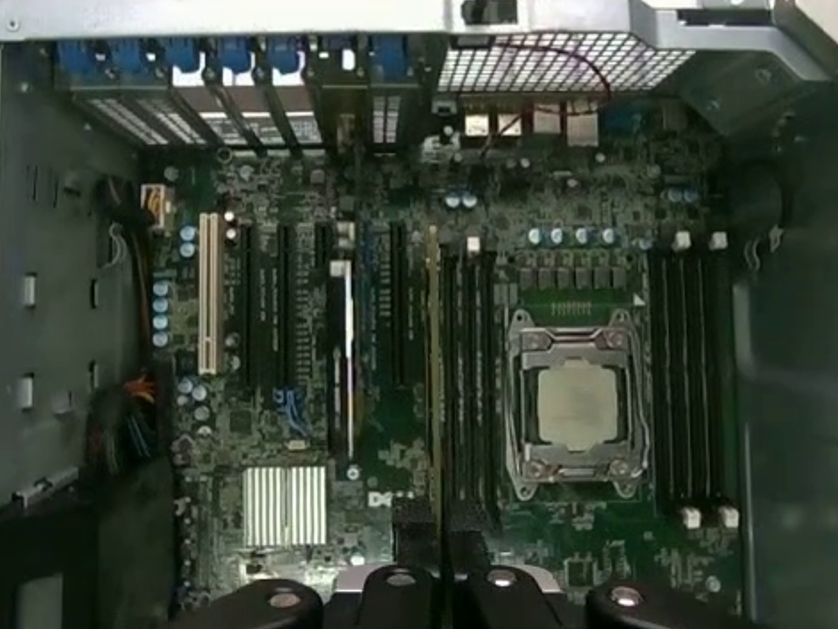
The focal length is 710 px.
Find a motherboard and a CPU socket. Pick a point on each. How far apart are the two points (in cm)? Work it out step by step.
Motherboard: at (453, 341), depth ≈ 38.7 cm
CPU socket: at (576, 419), depth ≈ 38.0 cm
Offset across the image ≈ 7.8 cm
Depth offset = 38.7 − 38.0 = 0.7 cm
Straight-line distance = √(offset across the image² + depth offset²) = √(7.8² + 0.7²) = 7.8 cm
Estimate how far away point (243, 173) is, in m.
0.392
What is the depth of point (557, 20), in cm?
24.8
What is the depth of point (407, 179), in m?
0.397
